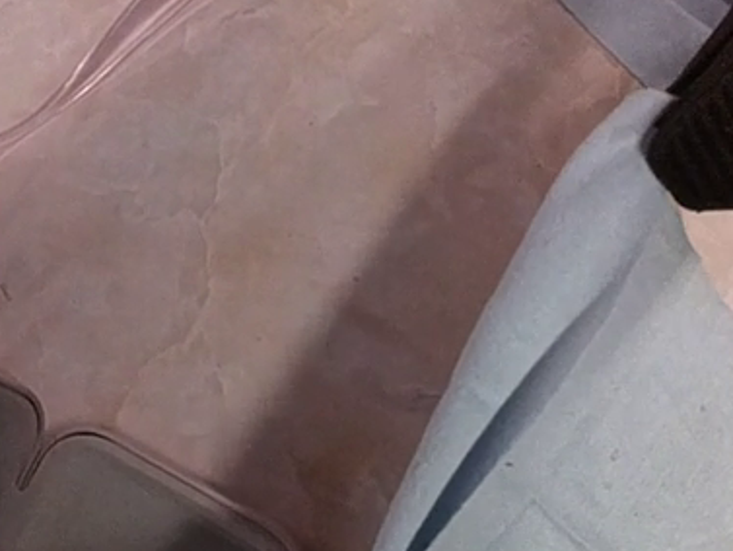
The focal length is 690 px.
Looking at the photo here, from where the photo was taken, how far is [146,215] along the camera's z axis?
175 millimetres

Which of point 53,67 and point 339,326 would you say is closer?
point 339,326

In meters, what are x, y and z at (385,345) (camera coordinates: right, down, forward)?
(0.005, 0.017, 0.165)

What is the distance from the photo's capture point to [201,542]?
14.7 centimetres

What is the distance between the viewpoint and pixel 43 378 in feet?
0.527

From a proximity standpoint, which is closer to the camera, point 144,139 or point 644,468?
point 644,468

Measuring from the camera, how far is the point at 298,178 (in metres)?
0.179

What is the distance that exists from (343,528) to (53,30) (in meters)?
0.173

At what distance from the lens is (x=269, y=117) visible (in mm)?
185

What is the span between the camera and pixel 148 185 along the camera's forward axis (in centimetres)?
17.8

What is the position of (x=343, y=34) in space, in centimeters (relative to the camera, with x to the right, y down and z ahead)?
(-0.7, -7.1, 19.4)

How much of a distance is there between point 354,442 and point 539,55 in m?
0.123

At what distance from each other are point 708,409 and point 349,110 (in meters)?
0.124

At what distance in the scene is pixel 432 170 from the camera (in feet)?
0.590

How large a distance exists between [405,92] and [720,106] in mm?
103

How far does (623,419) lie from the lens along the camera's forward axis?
15.7 cm
